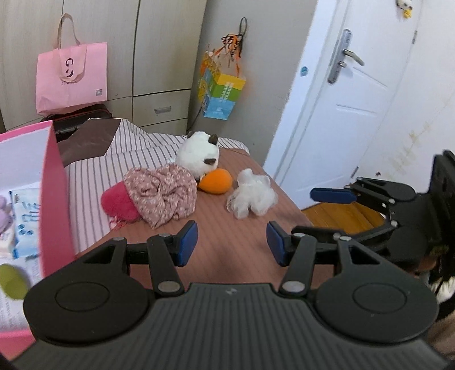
Question: If the camera turned toward the pink paper bag at pixel x=71, y=76 and badly overshot, from which edge of the view would the pink paper bag at pixel x=71, y=76 leave, left or right? Answer in JSON.
Answer: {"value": "right"}

Question: If you counted objects on each side of the photo's vertical midline, which side's count, right or left, would leave out the pink paper bag at pixel x=71, y=76? Answer in JSON.
Answer: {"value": "right"}

